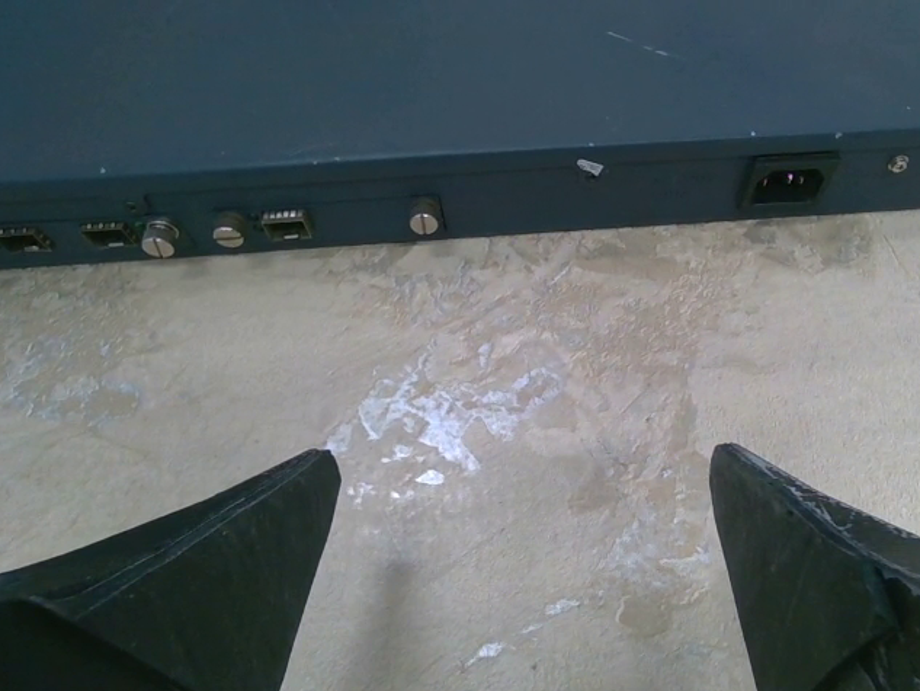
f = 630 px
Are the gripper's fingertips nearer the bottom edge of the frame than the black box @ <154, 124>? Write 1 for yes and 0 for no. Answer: 1
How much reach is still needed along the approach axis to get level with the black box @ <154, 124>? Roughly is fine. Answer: 12 cm
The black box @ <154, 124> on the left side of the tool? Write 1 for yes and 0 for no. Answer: 1
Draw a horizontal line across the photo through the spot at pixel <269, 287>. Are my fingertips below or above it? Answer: below
